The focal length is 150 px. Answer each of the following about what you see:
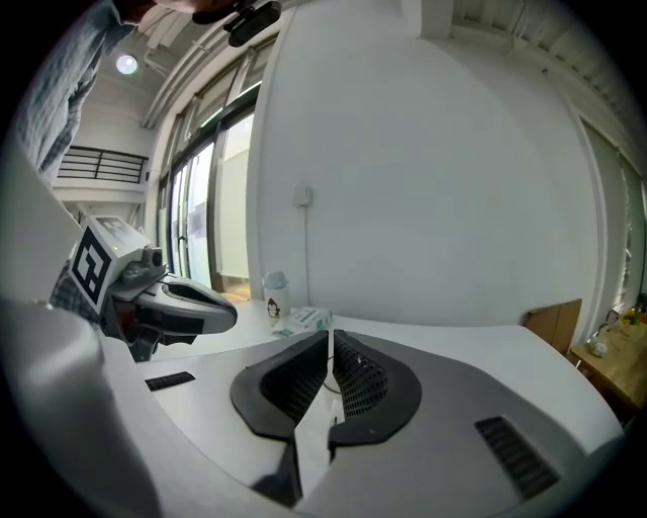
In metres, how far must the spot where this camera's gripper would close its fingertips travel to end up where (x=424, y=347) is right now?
0.395

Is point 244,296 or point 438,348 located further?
point 244,296

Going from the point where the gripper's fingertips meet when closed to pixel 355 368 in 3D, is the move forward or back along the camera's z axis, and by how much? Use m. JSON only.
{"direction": "back", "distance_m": 0.027}

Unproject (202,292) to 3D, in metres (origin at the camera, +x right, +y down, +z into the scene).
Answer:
(-0.161, 0.046, 0.162)

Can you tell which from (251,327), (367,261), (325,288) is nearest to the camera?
(251,327)

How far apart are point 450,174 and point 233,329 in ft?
3.255

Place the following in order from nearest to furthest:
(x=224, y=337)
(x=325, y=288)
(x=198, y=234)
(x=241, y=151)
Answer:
(x=224, y=337) < (x=325, y=288) < (x=241, y=151) < (x=198, y=234)

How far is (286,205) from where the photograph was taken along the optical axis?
0.720 metres

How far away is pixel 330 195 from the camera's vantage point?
63.9 cm

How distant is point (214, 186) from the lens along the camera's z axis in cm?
141.7

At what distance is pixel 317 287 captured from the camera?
699mm

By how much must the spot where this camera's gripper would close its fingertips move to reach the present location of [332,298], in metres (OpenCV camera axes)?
(0.026, 0.136, 0.571)

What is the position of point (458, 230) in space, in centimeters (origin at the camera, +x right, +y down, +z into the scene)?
(48.9, -10.2, 46.6)

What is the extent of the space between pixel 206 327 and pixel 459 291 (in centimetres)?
73.0

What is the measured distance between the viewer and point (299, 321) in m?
0.423

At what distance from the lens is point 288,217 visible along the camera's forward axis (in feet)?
2.365

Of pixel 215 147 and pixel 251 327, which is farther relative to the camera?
pixel 215 147

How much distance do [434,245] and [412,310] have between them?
0.268 metres

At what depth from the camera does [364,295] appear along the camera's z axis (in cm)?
62.2

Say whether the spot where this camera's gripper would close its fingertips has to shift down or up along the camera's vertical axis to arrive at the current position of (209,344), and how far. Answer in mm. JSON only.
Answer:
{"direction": "down", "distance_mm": 211}

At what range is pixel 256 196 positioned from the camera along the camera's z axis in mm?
768

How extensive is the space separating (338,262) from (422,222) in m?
0.373

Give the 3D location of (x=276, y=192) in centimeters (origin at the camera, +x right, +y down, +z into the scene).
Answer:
(-26.5, -33.4, 73.5)

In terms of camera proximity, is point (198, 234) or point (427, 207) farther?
point (198, 234)

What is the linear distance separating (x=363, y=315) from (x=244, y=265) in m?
1.194

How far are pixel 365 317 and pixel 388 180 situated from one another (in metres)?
0.574

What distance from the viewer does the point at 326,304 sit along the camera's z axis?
0.690 m
